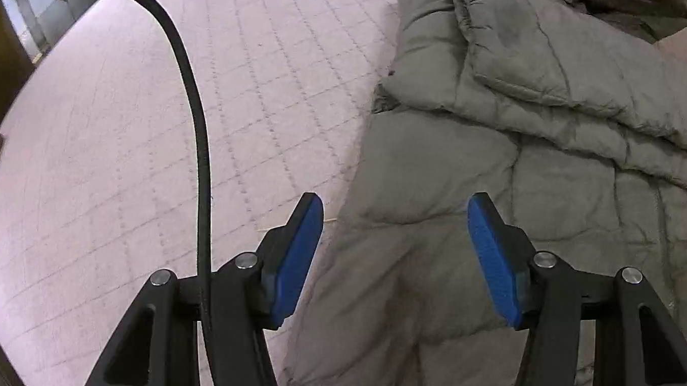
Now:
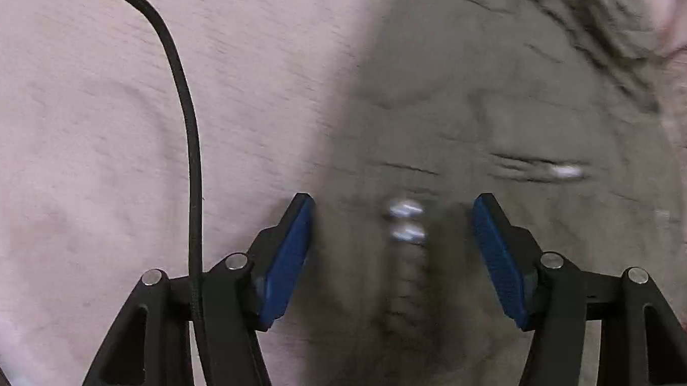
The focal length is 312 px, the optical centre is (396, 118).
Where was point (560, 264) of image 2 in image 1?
on the gripper
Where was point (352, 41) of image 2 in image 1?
hidden
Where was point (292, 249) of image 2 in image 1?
on the gripper
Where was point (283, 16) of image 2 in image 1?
hidden
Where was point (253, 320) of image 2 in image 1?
on the gripper
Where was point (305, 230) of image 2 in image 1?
on the gripper
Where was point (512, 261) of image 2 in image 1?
on the gripper
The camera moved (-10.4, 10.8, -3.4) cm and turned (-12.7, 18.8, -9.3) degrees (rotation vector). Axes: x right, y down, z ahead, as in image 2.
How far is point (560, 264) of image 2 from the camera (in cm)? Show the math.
In image 1: it moves with the camera, so can't triangulate
Estimated depth ≈ 7.0 cm
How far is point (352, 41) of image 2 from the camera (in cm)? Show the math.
In image 1: hidden, so can't triangulate
Estimated depth ≈ 16.5 cm
